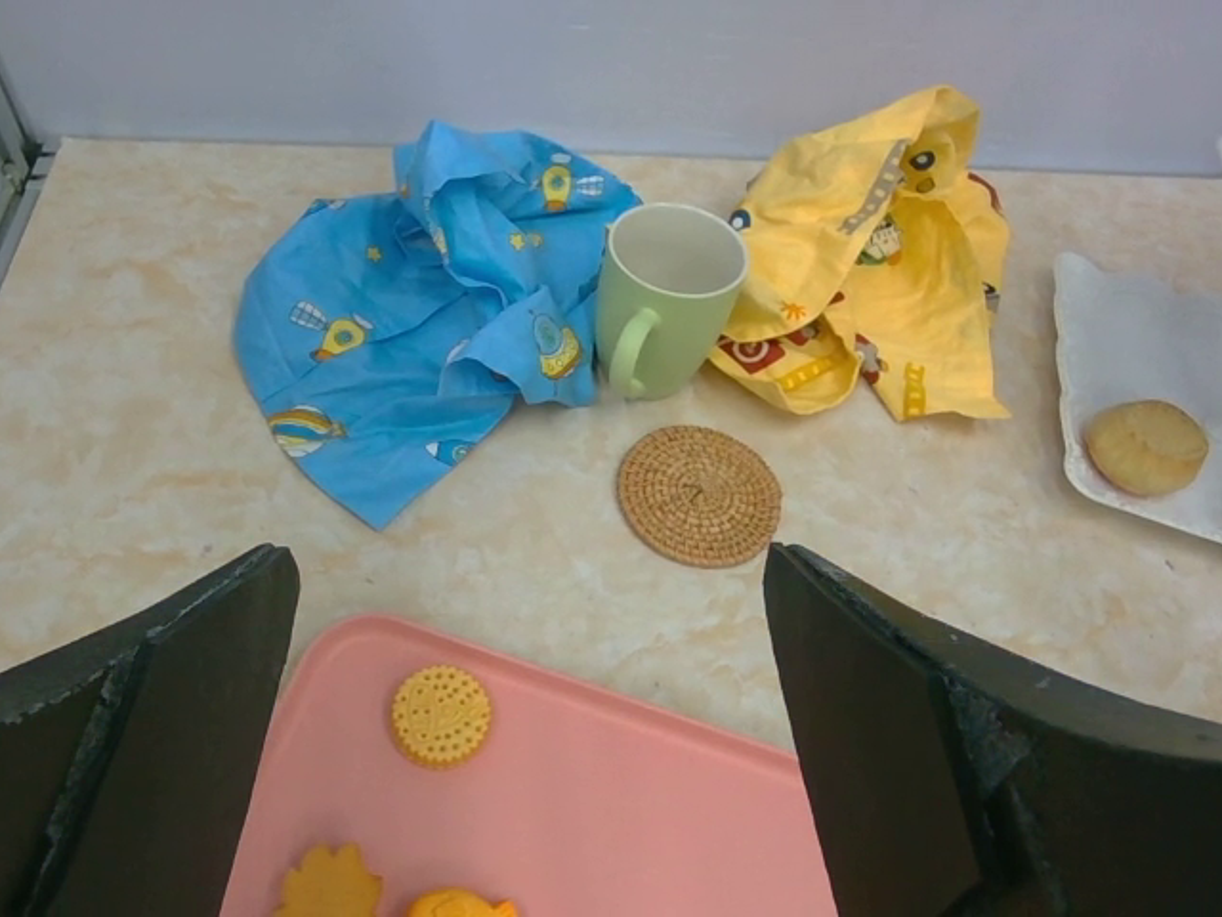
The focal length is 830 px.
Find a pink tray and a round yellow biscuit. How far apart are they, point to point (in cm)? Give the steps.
Pink tray: at (617, 812), depth ≈ 37.9 cm
Round yellow biscuit: at (443, 705), depth ≈ 39.2 cm
Difference in the image plane ≈ 9.3 cm
Depth difference = 39.2 − 37.9 = 1.3 cm
Distance = √(difference in the image plane² + depth difference²) = √(9.3² + 1.3²) = 9.4 cm
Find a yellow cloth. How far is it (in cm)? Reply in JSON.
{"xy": [869, 224], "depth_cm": 52.9}
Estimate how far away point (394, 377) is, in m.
0.51
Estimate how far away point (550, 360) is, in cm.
48.5
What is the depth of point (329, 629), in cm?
41.0
